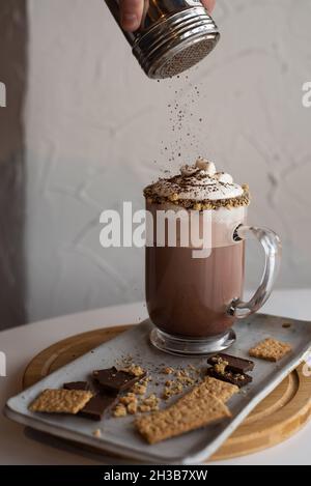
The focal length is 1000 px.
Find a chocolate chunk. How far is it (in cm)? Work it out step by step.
Location: (115, 379)
Edge pixels: (93, 376), (139, 380)
Size in the image = √((139 - 93)² + (380 - 376)²) = 46 px
Actual size ≈ 3.6 cm
Depth = focal length × actual size / size in the image = 1000 × 3.6 / 46 = 78.3 cm
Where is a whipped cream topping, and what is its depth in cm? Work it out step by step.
Location: (199, 183)
Edge pixels: (152, 186), (238, 184)
Size in the image = √((238 - 152)² + (186 - 184)²) = 86 px
Actual size ≈ 7.4 cm
Depth = focal length × actual size / size in the image = 1000 × 7.4 / 86 = 86.0 cm
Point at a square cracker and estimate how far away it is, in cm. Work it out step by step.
Location: (181, 417)
Edge pixels: (139, 431), (224, 404)
Size in the image = √((224 - 139)² + (431 - 404)²) = 89 px
Actual size ≈ 6.5 cm
Depth = focal length × actual size / size in the image = 1000 × 6.5 / 89 = 73.0 cm
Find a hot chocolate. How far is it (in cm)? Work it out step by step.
Location: (202, 260)
Edge pixels: (198, 353), (204, 161)
Size in the image = √((204 - 198)² + (353 - 161)²) = 192 px
Actual size ≈ 16.6 cm
Depth = focal length × actual size / size in the image = 1000 × 16.6 / 192 = 86.5 cm
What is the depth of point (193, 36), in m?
0.821
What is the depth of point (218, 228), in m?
0.845
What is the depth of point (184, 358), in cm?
84.8
